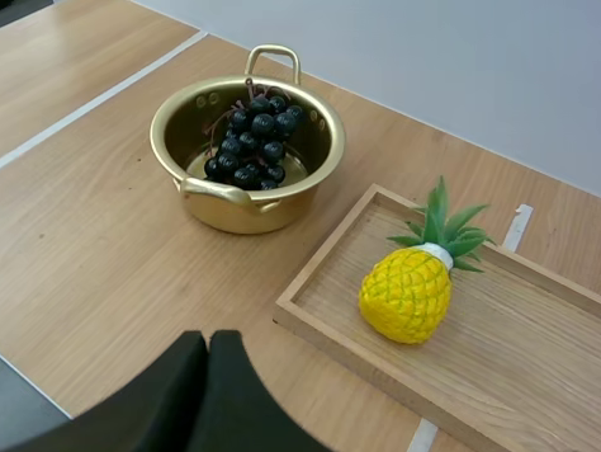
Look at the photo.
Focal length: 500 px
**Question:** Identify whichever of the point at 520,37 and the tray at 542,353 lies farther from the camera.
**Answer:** the point at 520,37

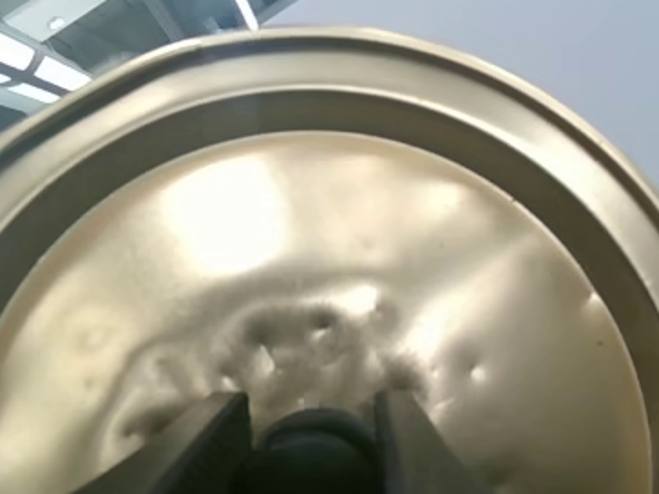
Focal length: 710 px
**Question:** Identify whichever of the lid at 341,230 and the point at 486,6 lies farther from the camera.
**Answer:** the point at 486,6

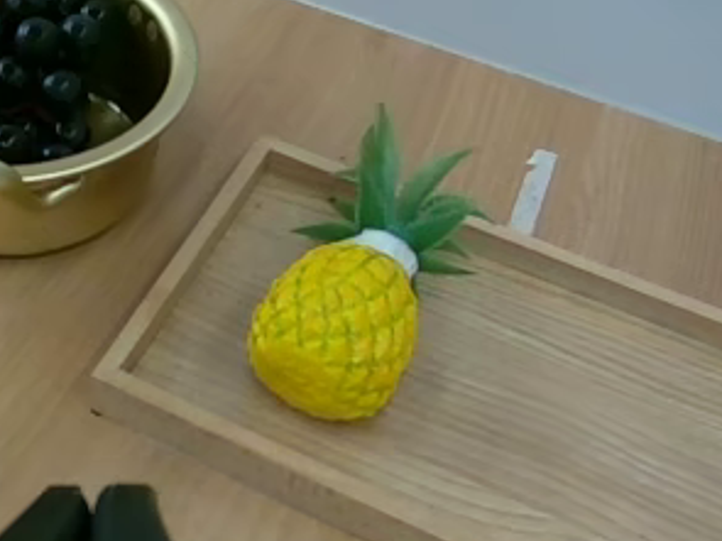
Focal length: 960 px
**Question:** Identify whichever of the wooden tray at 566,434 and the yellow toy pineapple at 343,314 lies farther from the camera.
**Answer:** the wooden tray

